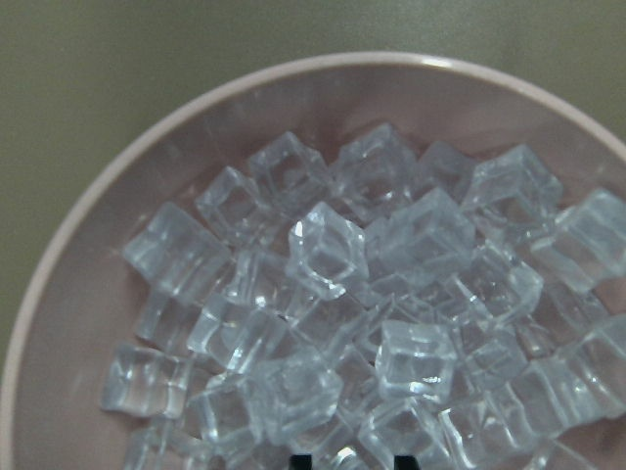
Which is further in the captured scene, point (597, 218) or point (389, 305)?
point (389, 305)

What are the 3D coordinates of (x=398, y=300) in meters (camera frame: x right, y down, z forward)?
(0.030, 0.024, 0.161)

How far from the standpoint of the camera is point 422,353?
15.8 cm

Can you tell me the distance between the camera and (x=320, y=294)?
161 mm

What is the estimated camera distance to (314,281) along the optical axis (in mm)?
160

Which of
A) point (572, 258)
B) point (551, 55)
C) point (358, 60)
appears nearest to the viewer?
point (358, 60)

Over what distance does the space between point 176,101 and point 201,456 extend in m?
0.15

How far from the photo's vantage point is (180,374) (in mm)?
162

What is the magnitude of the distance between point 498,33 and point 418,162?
0.364ft

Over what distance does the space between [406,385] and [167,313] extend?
0.09m

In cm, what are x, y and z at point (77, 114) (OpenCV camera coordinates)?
(-11.3, -5.7, 21.5)

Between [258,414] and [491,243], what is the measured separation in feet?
0.32

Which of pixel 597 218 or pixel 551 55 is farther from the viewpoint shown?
pixel 551 55

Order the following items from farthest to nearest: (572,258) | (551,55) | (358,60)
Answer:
1. (551,55)
2. (572,258)
3. (358,60)

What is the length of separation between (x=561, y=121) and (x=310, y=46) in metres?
0.13

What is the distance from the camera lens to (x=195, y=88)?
21.7 cm

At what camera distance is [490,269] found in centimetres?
15.4

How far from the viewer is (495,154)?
15.3cm

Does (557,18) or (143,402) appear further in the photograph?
(557,18)

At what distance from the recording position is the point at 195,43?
218 mm

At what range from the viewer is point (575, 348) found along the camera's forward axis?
152 mm

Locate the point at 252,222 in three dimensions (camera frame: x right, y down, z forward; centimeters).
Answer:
(-2.2, -0.4, 16.1)

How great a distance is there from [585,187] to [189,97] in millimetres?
171
